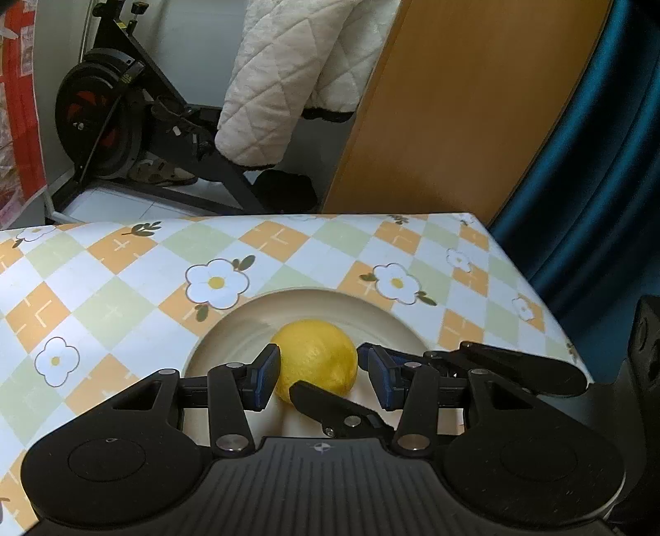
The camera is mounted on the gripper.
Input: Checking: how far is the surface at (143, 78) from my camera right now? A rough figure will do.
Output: about 66cm
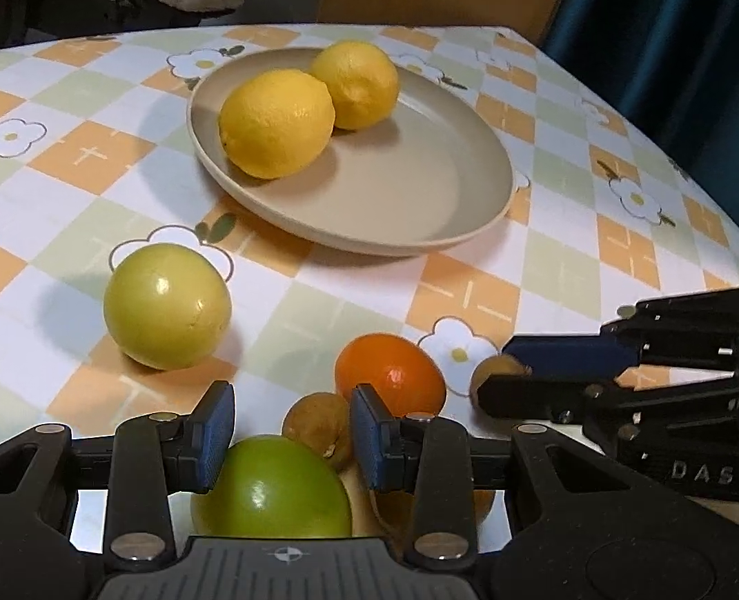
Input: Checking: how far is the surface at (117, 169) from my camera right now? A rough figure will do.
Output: about 25cm
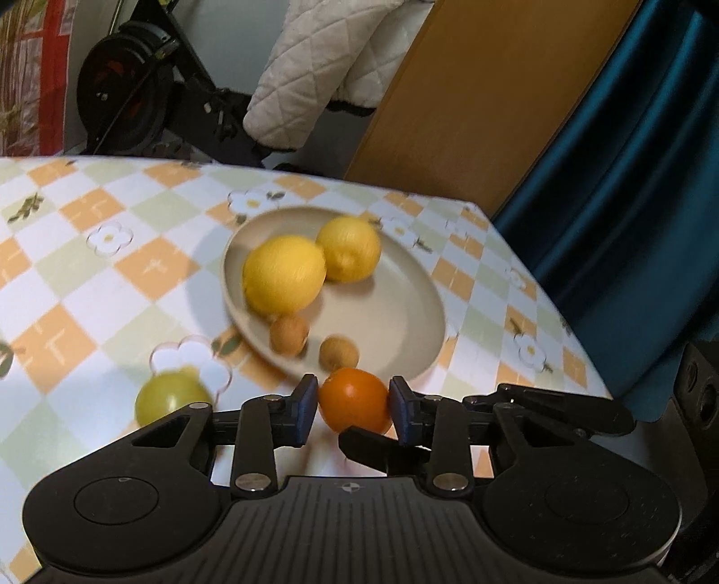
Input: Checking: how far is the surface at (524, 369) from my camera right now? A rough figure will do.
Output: about 34cm
